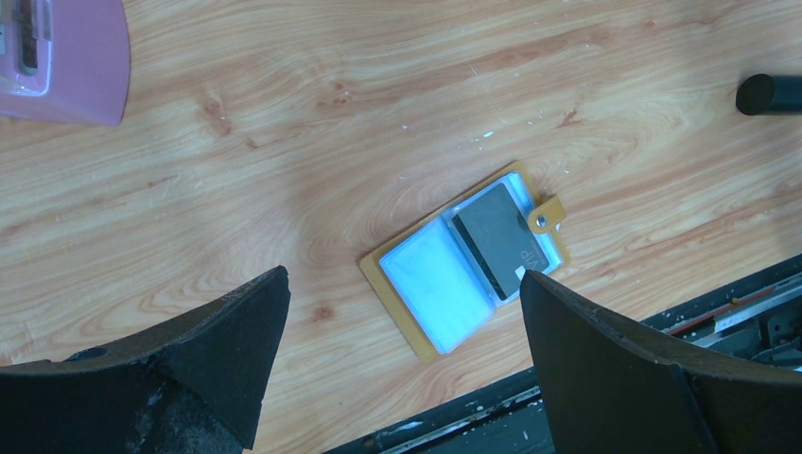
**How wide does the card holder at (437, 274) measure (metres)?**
I'd put it at 0.097 m.

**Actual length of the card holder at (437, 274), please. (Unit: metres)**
That's around 0.168 m.

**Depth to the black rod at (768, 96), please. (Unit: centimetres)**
Depth: 34.9 cm.

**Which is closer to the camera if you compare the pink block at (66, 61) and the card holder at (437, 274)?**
That would be the pink block.

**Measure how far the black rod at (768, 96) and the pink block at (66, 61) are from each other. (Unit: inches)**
Roughly 20.2 in in a straight line.

